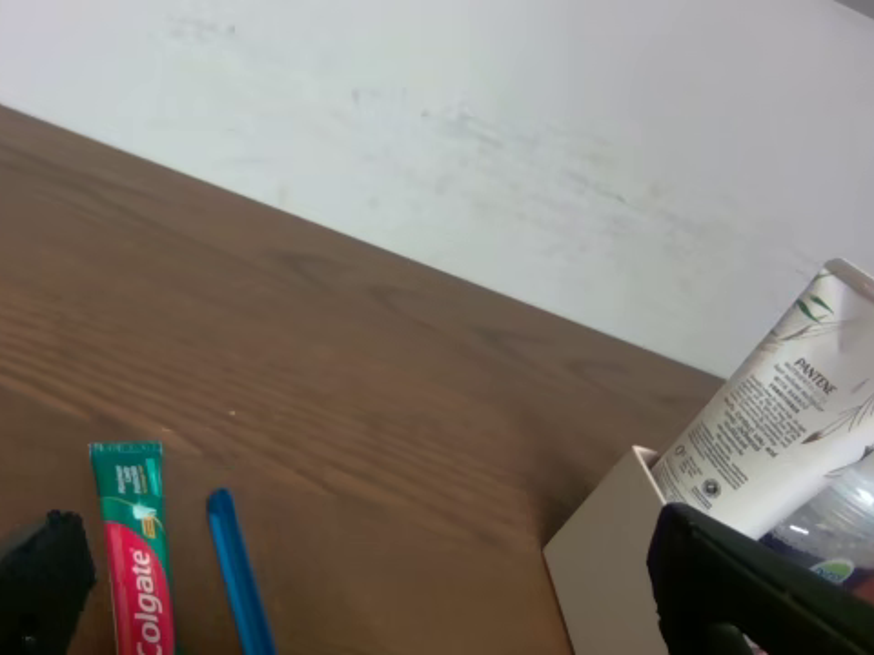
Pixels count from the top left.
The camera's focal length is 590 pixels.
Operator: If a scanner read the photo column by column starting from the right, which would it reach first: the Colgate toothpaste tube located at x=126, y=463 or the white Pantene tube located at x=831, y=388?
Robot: The white Pantene tube
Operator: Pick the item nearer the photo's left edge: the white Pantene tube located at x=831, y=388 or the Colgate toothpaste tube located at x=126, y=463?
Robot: The Colgate toothpaste tube
